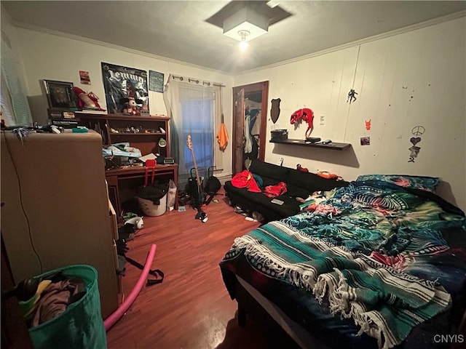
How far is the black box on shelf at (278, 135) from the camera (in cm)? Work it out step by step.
Opposite edges: (270, 134), (288, 134)
Real size ~ 29.5 cm
Size in pixels = 288 - 270 = 18 px
Focal length ~ 190 px
Distance from the camera = focal length * real size / size in pixels = 190 * 29.5 / 18 = 311.4 cm
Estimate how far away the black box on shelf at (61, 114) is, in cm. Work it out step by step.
Opposite edges: (47, 114), (74, 114)
Real size ~ 32.0 cm
Size in pixels = 74 - 47 = 27 px
Distance from the camera = focal length * real size / size in pixels = 190 * 32.0 / 27 = 225.2 cm
